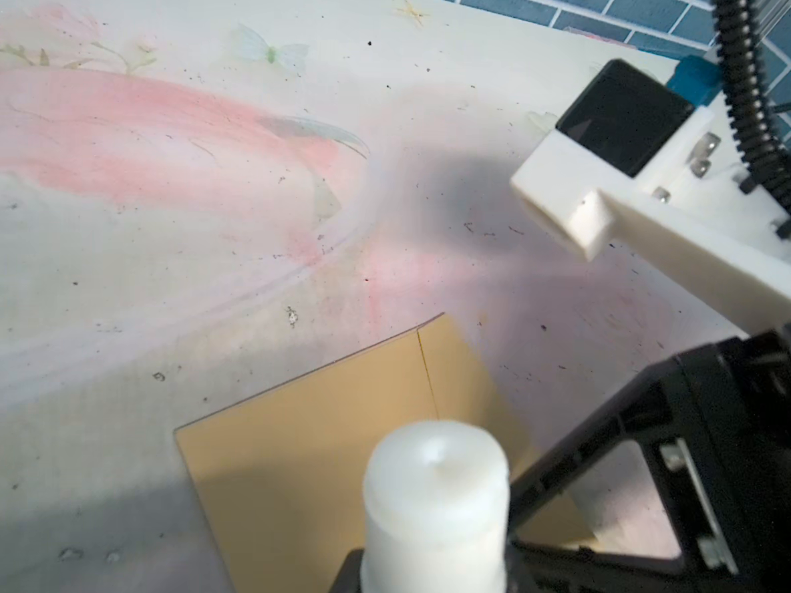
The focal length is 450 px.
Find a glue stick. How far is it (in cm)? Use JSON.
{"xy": [433, 571], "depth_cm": 6.3}
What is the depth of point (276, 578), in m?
0.13
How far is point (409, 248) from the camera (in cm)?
21.6
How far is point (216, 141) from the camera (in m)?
0.21
